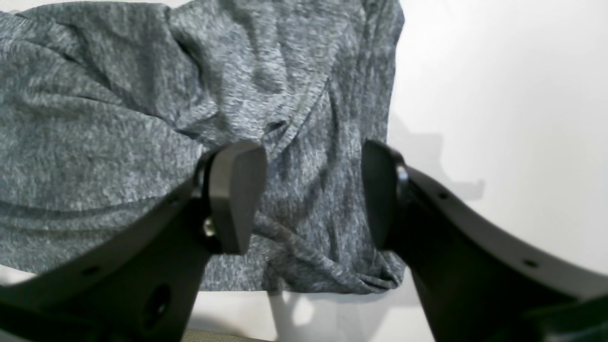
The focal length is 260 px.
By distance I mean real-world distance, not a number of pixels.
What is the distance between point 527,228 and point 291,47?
212mm

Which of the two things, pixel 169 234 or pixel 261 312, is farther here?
pixel 261 312

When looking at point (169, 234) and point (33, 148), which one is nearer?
point (169, 234)

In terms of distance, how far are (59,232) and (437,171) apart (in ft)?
0.870

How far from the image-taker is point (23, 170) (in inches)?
7.00

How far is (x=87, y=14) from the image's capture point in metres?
0.181

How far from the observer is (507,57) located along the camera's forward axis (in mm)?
171

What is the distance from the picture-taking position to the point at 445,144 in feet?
0.586

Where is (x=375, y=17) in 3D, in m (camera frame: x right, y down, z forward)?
(0.048, -0.105, 0.177)

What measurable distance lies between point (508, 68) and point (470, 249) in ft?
0.569

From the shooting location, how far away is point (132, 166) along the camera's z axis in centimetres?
18.1

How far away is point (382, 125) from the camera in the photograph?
180 millimetres

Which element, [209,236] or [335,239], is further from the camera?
[335,239]

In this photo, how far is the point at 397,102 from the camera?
177 mm

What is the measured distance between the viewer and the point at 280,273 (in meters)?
0.186

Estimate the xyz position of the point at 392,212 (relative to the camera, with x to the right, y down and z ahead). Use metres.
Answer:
(0.027, 0.013, 0.083)

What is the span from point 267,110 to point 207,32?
0.067 metres

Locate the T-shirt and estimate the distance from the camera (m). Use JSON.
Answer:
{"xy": [118, 124], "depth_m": 0.179}
